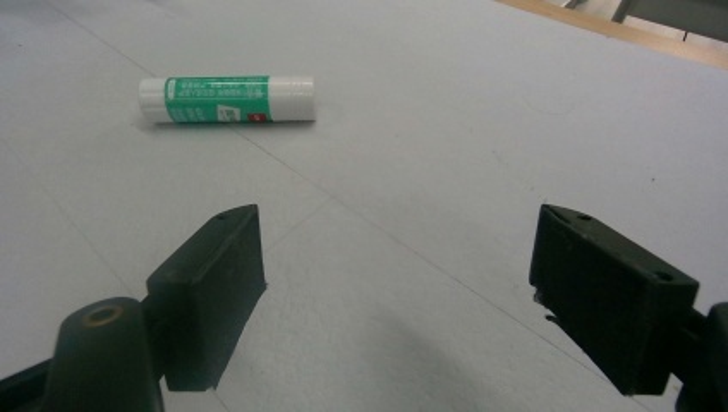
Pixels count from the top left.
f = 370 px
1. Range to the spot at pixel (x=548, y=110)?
about 24.5 cm
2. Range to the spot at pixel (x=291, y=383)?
about 12.9 cm
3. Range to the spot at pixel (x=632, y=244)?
about 7.4 cm
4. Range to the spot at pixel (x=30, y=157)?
about 19.7 cm
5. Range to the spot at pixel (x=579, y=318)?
about 8.0 cm
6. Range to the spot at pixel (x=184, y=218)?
about 17.4 cm
